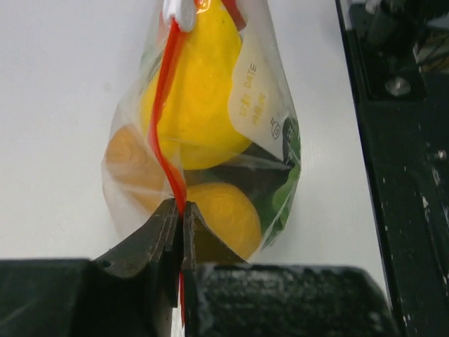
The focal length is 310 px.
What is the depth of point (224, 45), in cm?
14.1
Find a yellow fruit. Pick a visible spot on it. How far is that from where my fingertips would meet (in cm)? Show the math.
Where the fingertips would meet: at (182, 205), depth ~ 14.9 cm
Yellow fruit: at (199, 136), depth ~ 14.5 cm
Ahead = object depth - fingertip depth = 14.5 - 14.9 = -0.4 cm
Right of the fingertips ~ 0.8 cm
Down from the fingertips ~ -3.3 cm
Straight-line distance = sqrt(ahead**2 + right**2 + down**2) = sqrt((-0.4)**2 + 0.8**2 + (-3.3)**2) = 3.4 cm
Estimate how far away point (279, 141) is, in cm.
17.5
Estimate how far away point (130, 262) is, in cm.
7.5
